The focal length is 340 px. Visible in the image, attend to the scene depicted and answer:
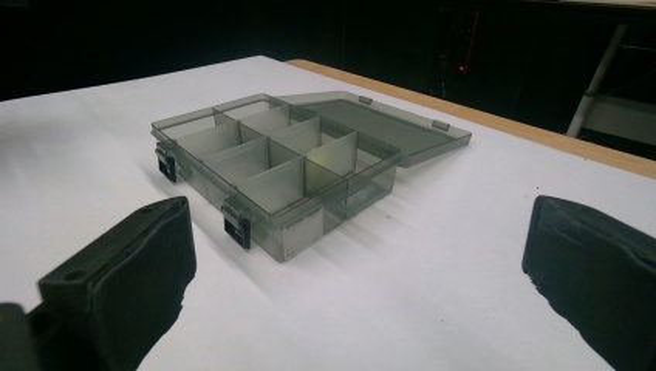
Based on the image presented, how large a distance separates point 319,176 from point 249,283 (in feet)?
0.307

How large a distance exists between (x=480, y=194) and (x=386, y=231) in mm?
105

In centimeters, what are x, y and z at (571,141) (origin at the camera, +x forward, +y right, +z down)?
(42.8, 31.3, -5.6)

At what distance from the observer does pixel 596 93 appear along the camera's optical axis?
1.330 meters

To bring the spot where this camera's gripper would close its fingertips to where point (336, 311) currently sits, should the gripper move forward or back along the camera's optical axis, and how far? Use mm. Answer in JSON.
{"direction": "forward", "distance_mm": 86}

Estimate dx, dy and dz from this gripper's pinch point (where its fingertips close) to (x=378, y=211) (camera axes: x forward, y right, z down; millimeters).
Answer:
(165, 33, 15)

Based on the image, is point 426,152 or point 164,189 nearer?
point 164,189

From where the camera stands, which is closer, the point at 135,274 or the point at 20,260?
the point at 135,274

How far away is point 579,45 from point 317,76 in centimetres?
139.0

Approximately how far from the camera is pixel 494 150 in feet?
1.206

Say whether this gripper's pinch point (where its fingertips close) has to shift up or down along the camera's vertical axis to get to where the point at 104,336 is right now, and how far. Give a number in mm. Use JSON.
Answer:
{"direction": "down", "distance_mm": 19}

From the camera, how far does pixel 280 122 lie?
0.359 metres

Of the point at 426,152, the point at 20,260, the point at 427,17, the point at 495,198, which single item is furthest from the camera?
the point at 427,17

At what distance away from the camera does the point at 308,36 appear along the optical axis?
1475 millimetres

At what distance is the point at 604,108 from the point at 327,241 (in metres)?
1.598

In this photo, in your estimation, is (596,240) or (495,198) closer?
(596,240)

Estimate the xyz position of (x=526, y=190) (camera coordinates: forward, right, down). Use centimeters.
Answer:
(30.6, 18.2, 0.5)

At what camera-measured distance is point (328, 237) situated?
25.0cm

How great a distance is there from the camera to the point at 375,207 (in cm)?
28.0

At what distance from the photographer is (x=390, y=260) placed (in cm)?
23.3

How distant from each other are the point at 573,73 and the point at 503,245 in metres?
1.603

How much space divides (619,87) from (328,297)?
1732 millimetres

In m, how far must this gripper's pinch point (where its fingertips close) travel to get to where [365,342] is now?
0.106

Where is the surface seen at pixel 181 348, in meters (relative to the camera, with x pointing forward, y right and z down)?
(0.177, -0.077, 0.087)

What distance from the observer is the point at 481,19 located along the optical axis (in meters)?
1.657

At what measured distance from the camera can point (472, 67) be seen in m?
1.785

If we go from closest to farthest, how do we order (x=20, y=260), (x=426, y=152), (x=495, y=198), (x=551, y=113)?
1. (x=20, y=260)
2. (x=495, y=198)
3. (x=426, y=152)
4. (x=551, y=113)
